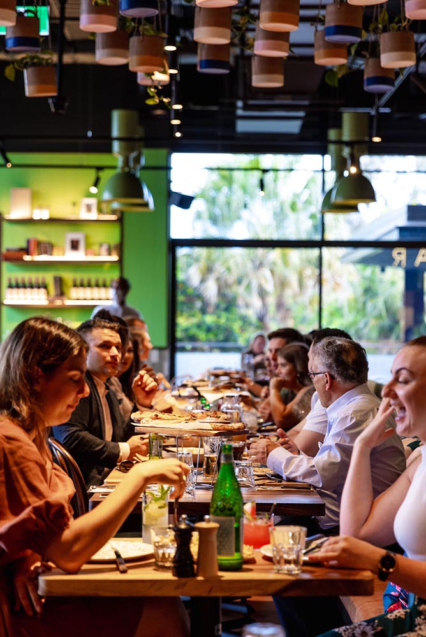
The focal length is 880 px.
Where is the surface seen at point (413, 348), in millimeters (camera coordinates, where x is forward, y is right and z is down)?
(2504, 572, 85)

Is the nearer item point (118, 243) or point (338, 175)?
point (338, 175)

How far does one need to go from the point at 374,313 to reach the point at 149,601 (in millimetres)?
9865

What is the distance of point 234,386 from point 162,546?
5.90m

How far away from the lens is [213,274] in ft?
39.8

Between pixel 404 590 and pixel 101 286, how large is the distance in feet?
29.4

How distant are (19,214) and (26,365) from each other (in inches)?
363

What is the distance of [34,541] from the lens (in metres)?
2.21

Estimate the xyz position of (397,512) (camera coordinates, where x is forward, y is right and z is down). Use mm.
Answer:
(2475, 520, 547)

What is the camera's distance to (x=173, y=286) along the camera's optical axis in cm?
1204

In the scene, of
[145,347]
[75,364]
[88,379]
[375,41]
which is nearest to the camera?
[75,364]

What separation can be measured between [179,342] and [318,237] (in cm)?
239

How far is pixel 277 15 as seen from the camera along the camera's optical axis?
4570mm

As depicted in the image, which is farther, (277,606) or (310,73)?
(310,73)

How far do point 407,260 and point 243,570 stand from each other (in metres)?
10.2

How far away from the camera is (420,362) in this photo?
8.09ft

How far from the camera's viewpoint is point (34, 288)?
11.3 metres

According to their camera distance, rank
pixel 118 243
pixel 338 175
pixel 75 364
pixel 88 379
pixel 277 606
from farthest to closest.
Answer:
pixel 118 243 → pixel 338 175 → pixel 88 379 → pixel 277 606 → pixel 75 364

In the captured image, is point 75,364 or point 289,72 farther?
point 289,72

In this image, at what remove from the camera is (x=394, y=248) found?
12.0 metres

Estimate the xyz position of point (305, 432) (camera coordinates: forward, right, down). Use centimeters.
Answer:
(440, 47, 57)

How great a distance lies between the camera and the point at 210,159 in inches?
476

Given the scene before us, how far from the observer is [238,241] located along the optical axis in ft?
39.1
